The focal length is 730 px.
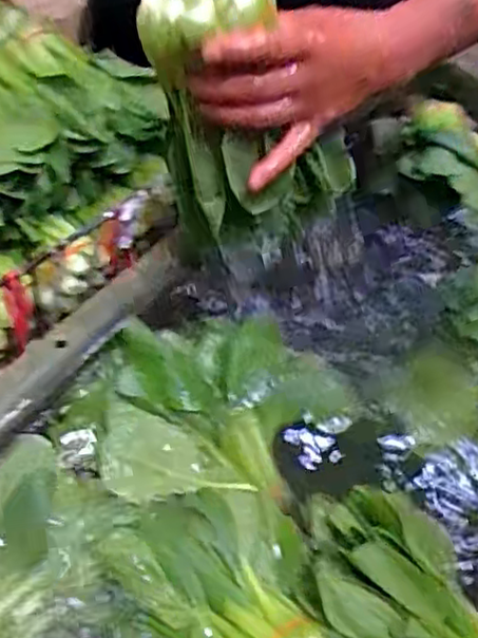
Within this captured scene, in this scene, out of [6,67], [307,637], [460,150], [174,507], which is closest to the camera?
[307,637]

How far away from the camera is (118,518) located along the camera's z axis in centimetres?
57.2

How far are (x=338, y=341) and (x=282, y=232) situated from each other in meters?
0.126

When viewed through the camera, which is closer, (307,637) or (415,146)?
(307,637)

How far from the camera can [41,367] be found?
0.632 meters

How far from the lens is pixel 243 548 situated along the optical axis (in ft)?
1.889

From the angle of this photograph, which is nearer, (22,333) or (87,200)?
(22,333)

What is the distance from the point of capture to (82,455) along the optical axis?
595 millimetres

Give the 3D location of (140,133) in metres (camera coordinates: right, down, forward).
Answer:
(-0.110, -0.202, 0.815)

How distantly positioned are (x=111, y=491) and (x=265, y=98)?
332mm

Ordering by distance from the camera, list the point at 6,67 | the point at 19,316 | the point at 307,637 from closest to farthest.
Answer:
the point at 307,637 < the point at 19,316 < the point at 6,67

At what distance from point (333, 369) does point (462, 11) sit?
32.1 cm

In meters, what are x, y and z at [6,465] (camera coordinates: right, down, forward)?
(-0.188, 0.118, 0.571)

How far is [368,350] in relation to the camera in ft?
2.404

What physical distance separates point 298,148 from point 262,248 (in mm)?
104

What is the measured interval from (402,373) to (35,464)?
366 millimetres

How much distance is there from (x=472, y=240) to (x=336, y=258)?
218 mm

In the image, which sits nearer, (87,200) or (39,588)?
(39,588)

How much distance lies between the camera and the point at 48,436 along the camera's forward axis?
1.957ft

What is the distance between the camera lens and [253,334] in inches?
27.87

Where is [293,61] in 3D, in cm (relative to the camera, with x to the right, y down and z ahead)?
(3.9, -18.9, 56.5)

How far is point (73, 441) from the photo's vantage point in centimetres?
59.9

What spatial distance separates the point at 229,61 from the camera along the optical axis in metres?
0.548
